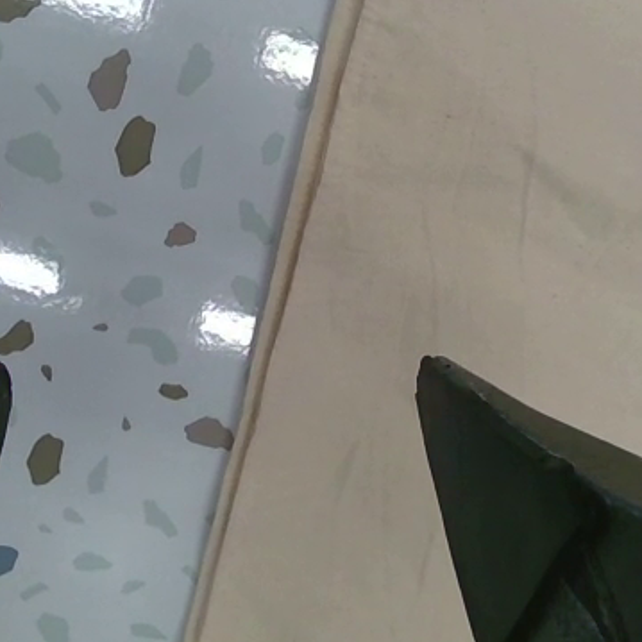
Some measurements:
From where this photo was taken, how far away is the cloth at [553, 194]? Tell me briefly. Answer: Around 25.2 centimetres.
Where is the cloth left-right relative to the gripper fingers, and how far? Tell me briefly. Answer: Estimate: 11.8 centimetres right.
